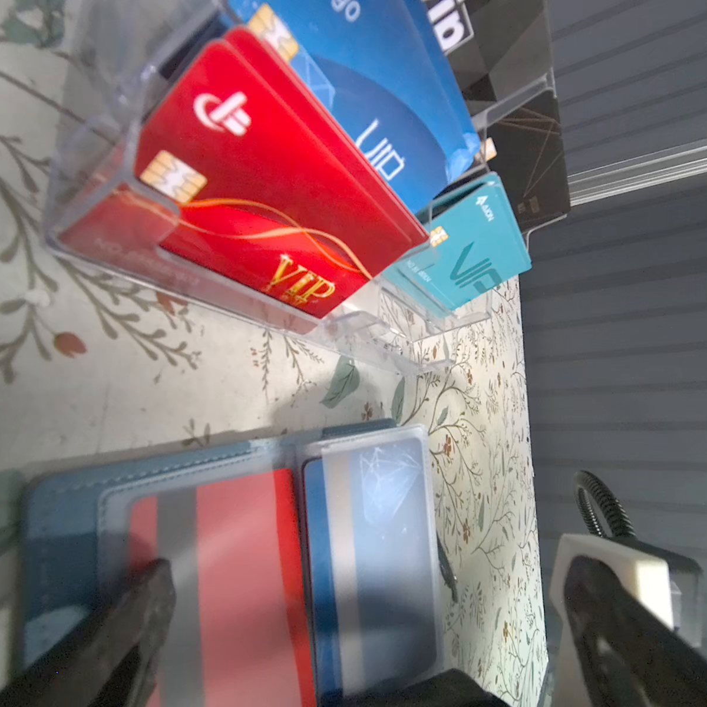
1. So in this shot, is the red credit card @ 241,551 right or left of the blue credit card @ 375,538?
Left.
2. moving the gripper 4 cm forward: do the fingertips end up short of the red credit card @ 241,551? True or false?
False.
